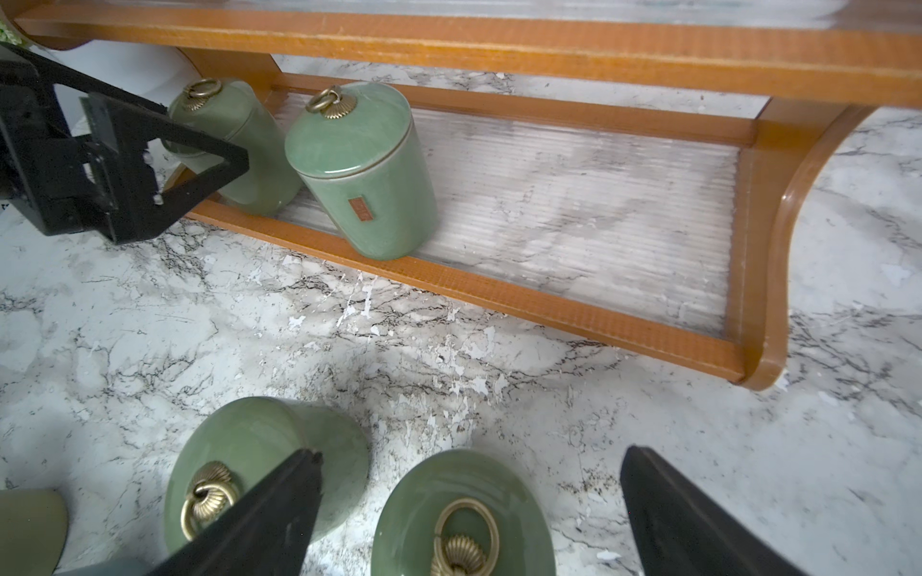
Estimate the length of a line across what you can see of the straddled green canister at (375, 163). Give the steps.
Physical size ≈ 6.9 cm
Opposite edges: (321, 204), (416, 134)
Size in pixels = √((416 − 321)² + (204 − 134)²) = 118 px
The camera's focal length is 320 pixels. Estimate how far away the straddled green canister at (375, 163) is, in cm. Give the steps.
Depth = focal length × physical size ÷ size in pixels = 320 × 6.9 ÷ 118 = 18.7 cm
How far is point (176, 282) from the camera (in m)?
0.310
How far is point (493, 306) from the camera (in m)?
0.224
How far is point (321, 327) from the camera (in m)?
0.266
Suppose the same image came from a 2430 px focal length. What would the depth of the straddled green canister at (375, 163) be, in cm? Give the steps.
Depth = focal length × physical size ÷ size in pixels = 2430 × 6.9 ÷ 118 = 142.1 cm
